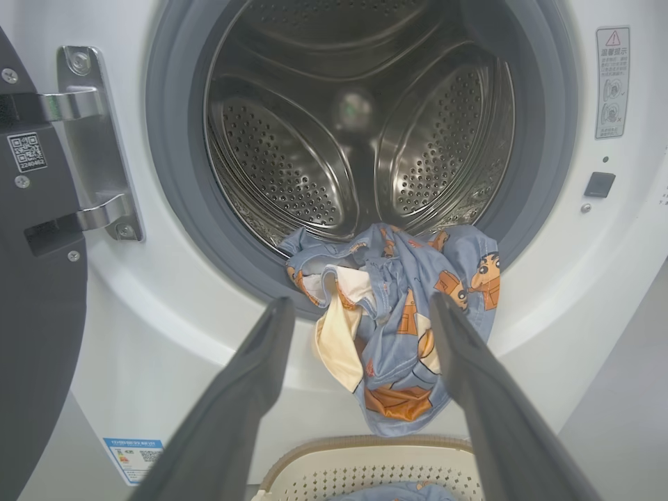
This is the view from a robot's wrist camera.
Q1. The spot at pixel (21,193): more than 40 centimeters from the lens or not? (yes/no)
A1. No.

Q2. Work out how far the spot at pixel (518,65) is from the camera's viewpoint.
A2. 26.3 centimeters.

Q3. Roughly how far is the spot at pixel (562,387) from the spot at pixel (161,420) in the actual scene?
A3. 47.2 centimeters.

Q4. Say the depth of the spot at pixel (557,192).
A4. 27.8 centimeters.

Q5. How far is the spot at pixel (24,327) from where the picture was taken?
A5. 22.2 centimeters.

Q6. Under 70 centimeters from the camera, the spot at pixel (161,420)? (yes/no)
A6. Yes.

